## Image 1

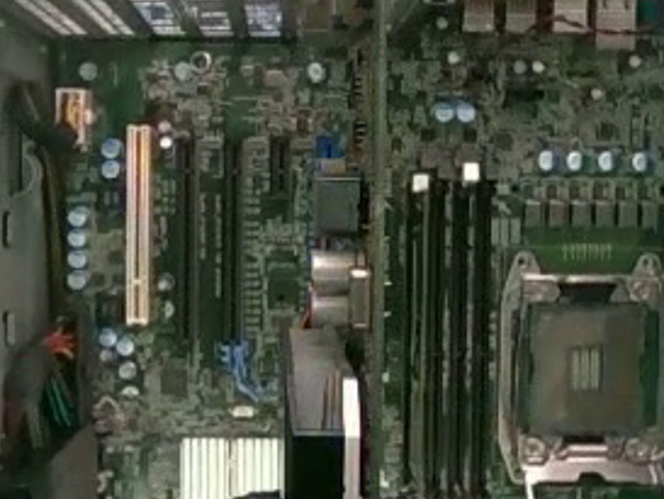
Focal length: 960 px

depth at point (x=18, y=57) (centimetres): 36.8
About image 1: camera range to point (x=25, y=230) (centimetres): 38.2
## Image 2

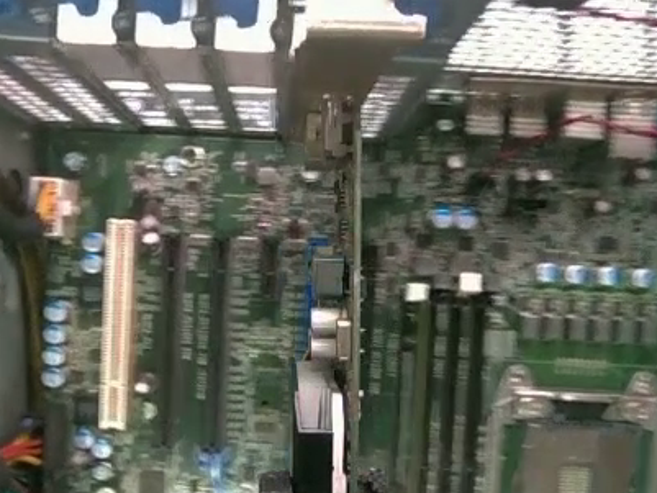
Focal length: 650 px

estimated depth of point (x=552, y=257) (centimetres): 28.2
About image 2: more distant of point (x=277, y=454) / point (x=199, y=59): point (x=277, y=454)
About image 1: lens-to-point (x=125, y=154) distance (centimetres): 41.5
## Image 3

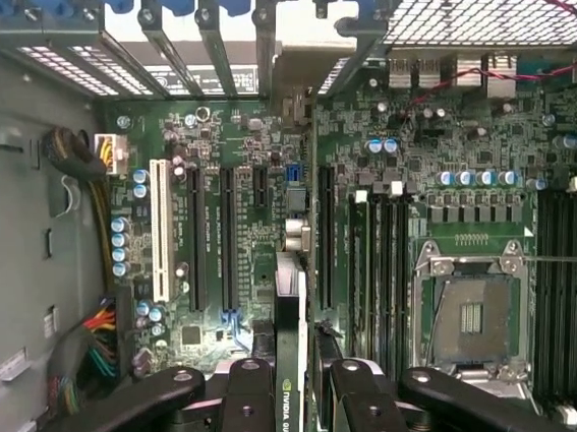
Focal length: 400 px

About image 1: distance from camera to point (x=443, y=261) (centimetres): 42.6
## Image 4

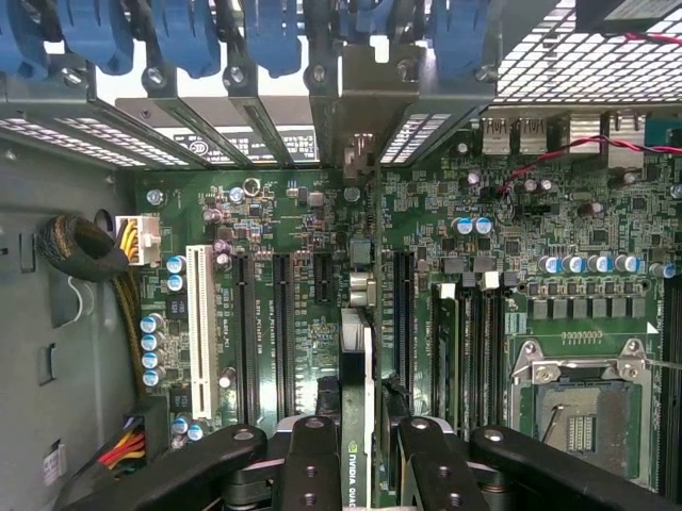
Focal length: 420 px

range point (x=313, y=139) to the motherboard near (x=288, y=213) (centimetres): 6.2
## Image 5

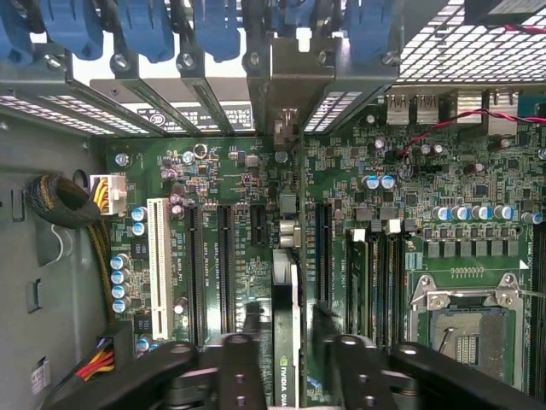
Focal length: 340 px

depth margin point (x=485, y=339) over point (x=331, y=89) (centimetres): 10.5
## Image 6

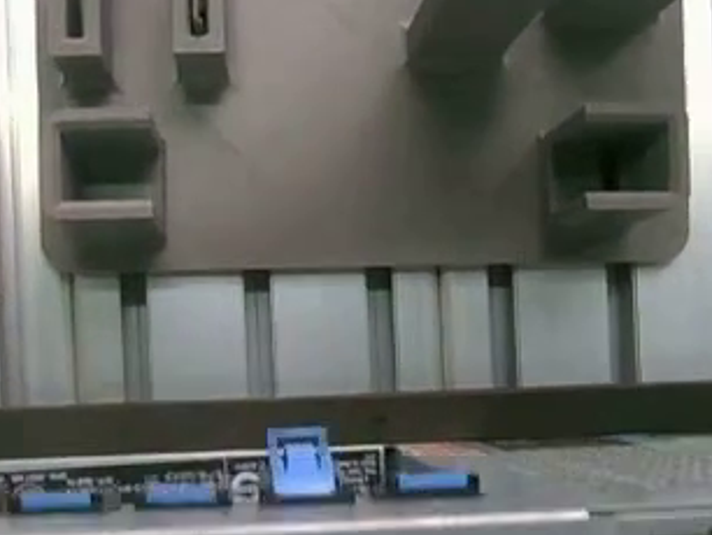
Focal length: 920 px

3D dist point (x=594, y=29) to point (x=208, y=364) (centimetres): 16.6
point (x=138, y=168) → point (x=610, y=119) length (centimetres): 13.6
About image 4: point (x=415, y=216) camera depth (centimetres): 21.5
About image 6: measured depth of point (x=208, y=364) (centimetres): 29.1
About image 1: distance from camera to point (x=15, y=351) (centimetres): 37.2
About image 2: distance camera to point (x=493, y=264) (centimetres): 27.9
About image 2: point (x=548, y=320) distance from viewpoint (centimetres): 27.8
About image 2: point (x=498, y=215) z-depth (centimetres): 28.1
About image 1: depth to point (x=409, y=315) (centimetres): 42.7
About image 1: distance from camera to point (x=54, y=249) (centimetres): 41.4
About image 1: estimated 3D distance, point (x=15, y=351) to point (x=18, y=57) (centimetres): 11.6
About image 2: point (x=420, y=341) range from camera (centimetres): 27.5
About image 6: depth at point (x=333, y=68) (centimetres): 30.4
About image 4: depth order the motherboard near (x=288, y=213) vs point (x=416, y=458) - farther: motherboard near (x=288, y=213)
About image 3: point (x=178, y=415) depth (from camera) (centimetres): 9.3
